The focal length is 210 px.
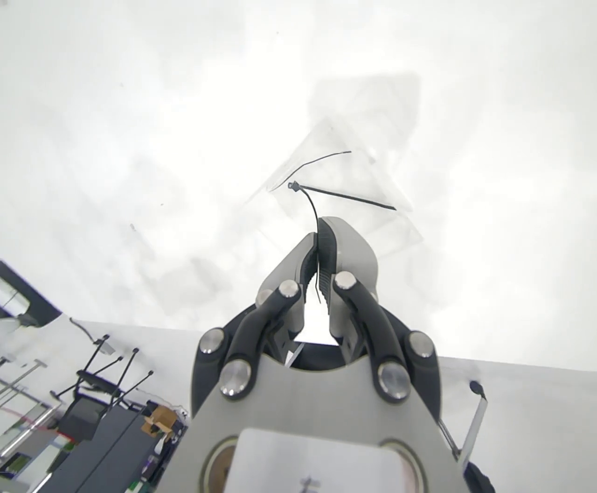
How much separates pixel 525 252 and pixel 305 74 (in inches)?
7.96

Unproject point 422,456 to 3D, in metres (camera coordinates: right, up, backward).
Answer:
(0.024, -0.050, -0.046)

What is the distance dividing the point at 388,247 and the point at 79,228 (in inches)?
16.76

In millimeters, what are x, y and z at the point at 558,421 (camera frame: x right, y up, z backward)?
(1363, -1079, -1154)

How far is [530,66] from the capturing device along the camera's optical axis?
0.108 meters

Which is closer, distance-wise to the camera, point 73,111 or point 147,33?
point 147,33

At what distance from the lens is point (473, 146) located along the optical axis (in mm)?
131

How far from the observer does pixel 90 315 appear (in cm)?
46.3

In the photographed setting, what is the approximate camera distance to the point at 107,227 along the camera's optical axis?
28.3 centimetres

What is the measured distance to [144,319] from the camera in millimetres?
396

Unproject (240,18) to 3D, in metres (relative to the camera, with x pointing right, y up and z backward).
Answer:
(-0.048, 0.133, -0.131)

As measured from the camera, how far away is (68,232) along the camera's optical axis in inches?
12.37

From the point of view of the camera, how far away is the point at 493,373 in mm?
1116

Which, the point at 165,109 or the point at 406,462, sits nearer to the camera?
the point at 406,462

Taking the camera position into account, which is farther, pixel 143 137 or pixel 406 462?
pixel 143 137

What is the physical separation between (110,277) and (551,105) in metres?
0.551

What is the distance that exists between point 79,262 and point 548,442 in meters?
2.394

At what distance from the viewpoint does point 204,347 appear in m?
0.068

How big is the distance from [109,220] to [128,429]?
4.730 metres

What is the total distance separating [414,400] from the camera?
5.5 centimetres

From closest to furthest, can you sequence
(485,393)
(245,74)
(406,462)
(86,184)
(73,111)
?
(406,462) → (245,74) → (73,111) → (86,184) → (485,393)

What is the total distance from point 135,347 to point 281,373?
3547 mm

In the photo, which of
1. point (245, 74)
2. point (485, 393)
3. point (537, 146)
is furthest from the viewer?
point (485, 393)
